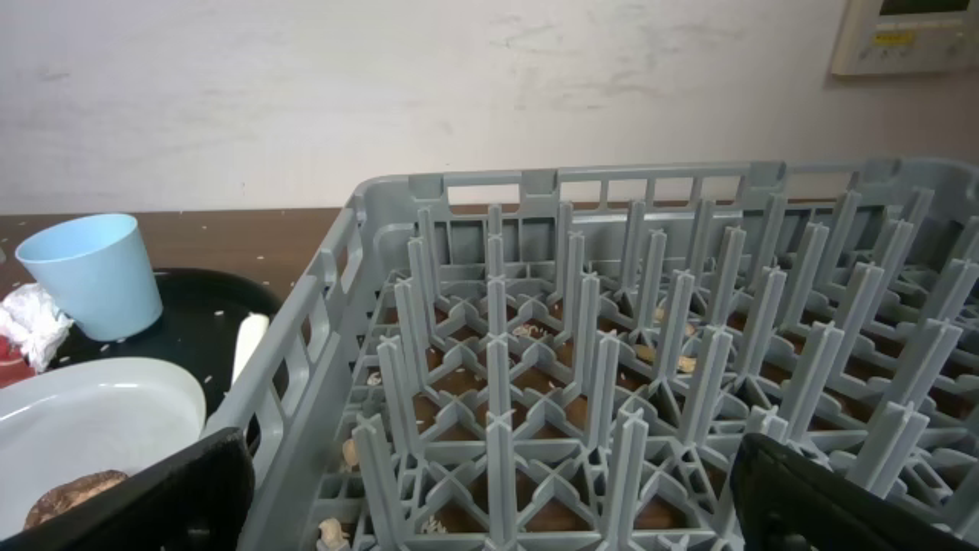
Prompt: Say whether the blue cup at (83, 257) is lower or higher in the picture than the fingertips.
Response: Higher.

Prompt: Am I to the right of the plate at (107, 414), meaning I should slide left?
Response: Yep.

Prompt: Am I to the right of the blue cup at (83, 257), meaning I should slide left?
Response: Yep.

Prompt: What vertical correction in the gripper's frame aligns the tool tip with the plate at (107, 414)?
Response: Down 15 cm.

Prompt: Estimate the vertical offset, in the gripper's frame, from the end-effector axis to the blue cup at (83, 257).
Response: Down 6 cm.

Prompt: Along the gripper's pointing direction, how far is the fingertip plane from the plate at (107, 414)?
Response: 18 cm.

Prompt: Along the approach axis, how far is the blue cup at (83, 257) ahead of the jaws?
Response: 25 cm.

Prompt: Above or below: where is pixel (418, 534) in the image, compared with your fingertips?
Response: Below.

